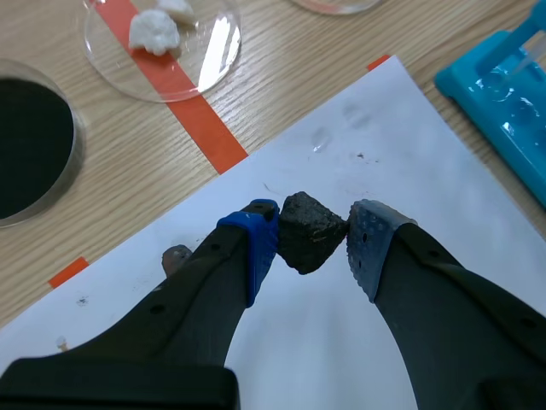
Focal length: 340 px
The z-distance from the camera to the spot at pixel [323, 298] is 18 cm.
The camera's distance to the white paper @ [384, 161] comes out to 20 cm.
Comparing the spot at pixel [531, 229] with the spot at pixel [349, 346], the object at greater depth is the spot at pixel [531, 229].
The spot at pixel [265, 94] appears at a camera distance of 20 cm.
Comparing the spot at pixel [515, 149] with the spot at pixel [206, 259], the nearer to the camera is the spot at pixel [206, 259].
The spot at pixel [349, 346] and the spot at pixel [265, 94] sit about 15 cm from each other.
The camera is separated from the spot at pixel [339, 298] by 18 cm.
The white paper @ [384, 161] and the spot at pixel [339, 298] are 8 cm apart.
